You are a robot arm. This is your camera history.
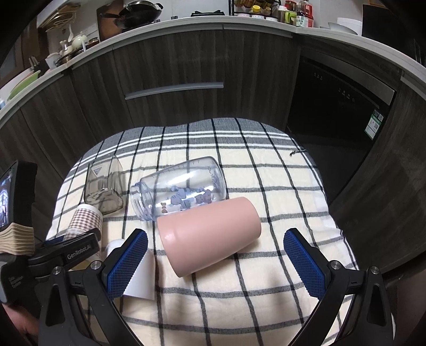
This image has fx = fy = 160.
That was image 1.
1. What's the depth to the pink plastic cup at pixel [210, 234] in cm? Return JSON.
{"estimate_cm": 15.3}
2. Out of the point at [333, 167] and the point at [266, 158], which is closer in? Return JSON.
{"estimate": "point at [266, 158]"}
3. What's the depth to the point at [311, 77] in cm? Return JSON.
{"estimate_cm": 53.7}
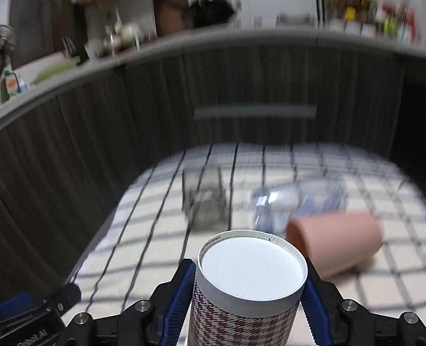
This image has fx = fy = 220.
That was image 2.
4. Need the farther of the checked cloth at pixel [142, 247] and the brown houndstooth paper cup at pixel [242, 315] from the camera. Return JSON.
{"estimate": "checked cloth"}
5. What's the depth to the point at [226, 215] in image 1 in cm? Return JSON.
{"estimate_cm": 16.6}
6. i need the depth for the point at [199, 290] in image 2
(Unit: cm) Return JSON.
{"estimate_cm": 8.1}
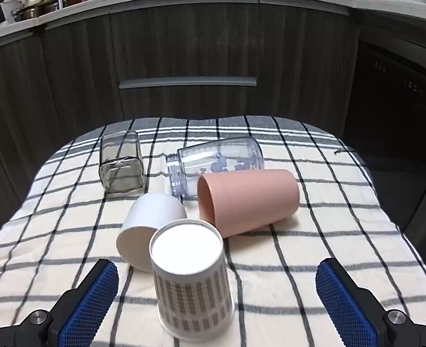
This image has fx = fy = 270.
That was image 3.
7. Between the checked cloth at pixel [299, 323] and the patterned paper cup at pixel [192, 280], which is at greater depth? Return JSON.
{"estimate": "checked cloth"}
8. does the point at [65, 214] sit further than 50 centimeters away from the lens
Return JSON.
{"estimate": false}
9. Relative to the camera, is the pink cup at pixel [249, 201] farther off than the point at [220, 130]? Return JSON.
{"estimate": false}
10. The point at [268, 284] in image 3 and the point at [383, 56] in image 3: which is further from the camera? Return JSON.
{"estimate": "point at [383, 56] in image 3"}
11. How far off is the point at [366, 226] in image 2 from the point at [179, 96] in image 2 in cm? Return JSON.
{"estimate_cm": 102.3}
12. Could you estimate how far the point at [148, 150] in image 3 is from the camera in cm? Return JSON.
{"estimate_cm": 46.4}
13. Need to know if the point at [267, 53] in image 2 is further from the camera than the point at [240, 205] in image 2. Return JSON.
{"estimate": true}
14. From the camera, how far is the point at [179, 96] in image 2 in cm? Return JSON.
{"estimate_cm": 104.9}
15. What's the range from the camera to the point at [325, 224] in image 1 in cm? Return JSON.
{"estimate_cm": 21.3}
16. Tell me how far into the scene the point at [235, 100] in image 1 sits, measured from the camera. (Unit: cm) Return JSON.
{"estimate_cm": 84.4}
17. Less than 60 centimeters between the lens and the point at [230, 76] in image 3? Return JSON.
{"estimate": false}
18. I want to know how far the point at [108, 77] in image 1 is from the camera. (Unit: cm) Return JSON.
{"estimate_cm": 64.6}
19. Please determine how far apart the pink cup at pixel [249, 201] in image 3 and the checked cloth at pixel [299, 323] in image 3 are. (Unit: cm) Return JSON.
{"estimate_cm": 13.2}
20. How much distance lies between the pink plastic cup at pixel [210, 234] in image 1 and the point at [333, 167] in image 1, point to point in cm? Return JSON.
{"estimate_cm": 59.6}
